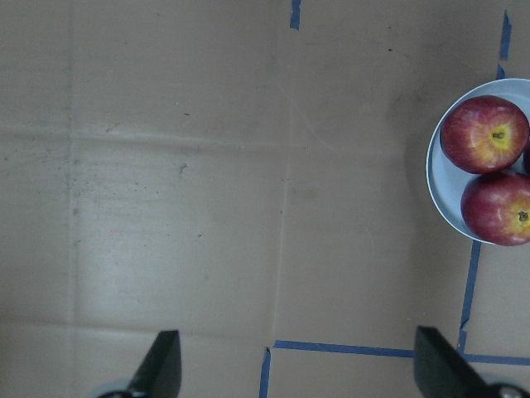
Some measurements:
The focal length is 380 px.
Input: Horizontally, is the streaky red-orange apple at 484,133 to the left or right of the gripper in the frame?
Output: right
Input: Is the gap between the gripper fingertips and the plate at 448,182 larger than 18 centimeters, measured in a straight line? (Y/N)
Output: Y
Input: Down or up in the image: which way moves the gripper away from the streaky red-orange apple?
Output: down
